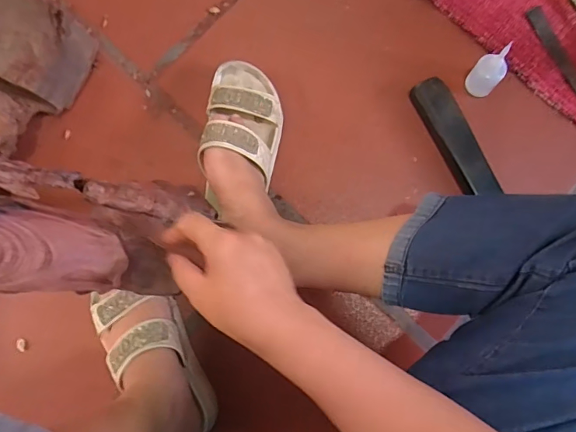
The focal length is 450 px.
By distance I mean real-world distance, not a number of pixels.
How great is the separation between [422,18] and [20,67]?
1.599 feet

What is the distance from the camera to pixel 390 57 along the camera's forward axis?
0.57 meters

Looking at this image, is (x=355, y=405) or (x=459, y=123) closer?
(x=355, y=405)

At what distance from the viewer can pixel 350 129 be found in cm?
57.6

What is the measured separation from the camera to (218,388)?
0.56 meters

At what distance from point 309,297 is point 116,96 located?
36.3cm

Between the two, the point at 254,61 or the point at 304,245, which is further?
the point at 254,61

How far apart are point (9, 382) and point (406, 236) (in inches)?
20.08

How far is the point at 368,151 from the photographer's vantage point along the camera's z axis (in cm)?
57.7

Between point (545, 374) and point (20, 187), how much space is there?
1.272 ft

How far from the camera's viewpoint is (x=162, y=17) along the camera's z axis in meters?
0.61

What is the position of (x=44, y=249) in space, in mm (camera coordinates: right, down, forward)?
(-168, 23, 323)

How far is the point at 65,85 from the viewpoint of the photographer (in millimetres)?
565

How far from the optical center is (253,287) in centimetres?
32.1

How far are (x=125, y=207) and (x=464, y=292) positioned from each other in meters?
0.29

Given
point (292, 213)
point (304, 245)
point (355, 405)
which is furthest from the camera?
point (292, 213)

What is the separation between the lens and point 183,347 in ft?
1.73

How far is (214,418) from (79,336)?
196 millimetres

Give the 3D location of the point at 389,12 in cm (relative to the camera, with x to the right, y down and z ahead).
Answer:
(13.4, -27.1, 58.5)

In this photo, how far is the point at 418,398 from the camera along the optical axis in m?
0.28

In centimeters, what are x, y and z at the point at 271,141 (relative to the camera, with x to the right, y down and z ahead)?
(-1.9, -9.2, 55.4)

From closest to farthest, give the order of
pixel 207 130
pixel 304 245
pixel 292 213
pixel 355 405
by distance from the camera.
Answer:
1. pixel 355 405
2. pixel 304 245
3. pixel 207 130
4. pixel 292 213

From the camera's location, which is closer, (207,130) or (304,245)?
(304,245)
